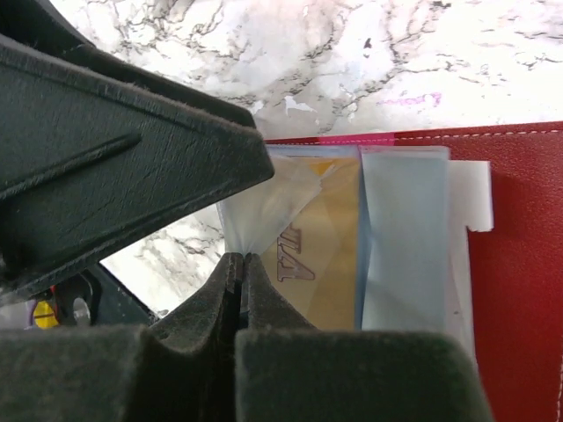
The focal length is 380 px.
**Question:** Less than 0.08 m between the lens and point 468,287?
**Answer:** No

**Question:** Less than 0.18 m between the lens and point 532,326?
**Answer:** Yes

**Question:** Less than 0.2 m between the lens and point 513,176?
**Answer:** Yes

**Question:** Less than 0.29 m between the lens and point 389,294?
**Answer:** Yes

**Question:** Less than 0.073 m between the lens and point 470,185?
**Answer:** No

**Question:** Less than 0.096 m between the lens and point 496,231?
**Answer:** No

